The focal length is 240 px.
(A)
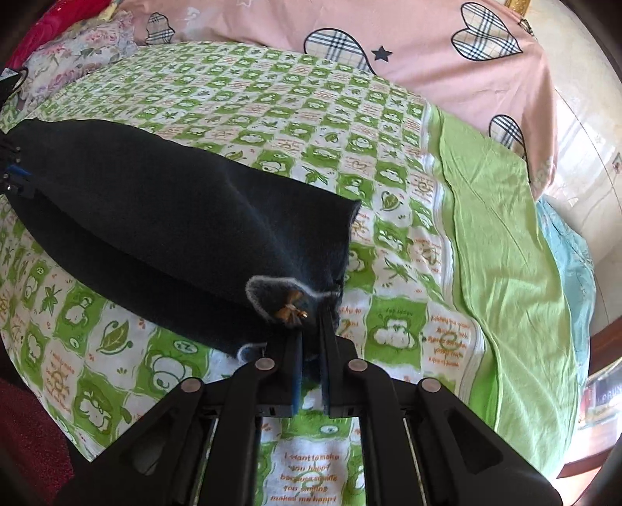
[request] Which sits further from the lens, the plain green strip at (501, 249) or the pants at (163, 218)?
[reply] plain green strip
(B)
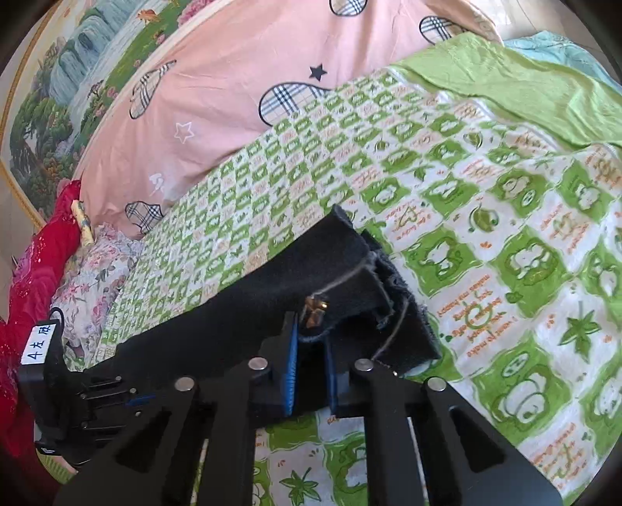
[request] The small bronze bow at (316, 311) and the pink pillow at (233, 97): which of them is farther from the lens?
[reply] pink pillow
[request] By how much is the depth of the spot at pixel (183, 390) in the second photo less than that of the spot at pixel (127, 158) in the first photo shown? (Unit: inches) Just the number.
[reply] 2.8
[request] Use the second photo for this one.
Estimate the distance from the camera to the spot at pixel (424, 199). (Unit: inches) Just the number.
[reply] 6.7
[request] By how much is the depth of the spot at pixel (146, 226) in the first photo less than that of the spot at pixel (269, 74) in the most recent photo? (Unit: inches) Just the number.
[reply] 13.1
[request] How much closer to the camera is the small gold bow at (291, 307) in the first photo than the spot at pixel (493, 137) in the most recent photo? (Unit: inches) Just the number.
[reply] 2.3
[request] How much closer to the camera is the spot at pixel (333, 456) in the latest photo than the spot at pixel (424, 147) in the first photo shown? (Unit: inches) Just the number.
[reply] 9.4
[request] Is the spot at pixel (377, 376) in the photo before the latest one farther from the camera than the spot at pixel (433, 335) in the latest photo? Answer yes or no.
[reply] No
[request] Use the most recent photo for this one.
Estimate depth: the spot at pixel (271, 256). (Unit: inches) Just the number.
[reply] 10.5
